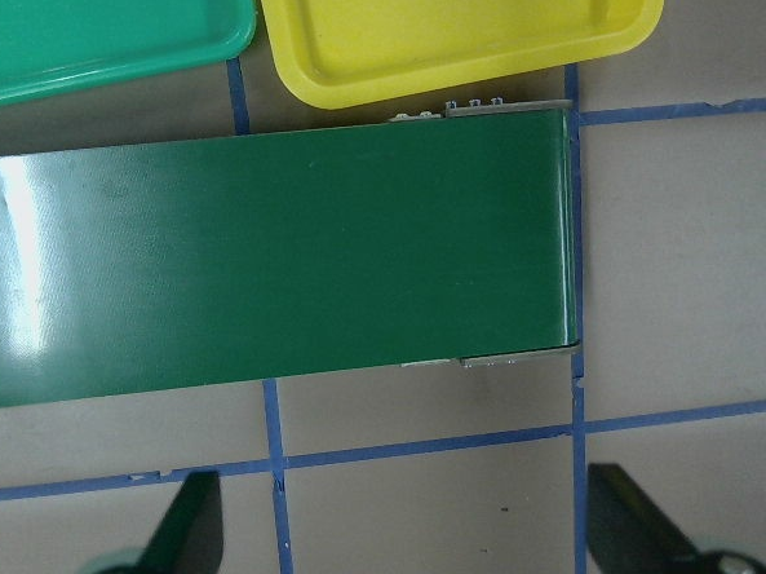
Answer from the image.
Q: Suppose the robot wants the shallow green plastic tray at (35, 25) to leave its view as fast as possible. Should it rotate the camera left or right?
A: Right.
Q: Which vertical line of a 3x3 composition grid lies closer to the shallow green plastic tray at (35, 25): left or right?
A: Left.
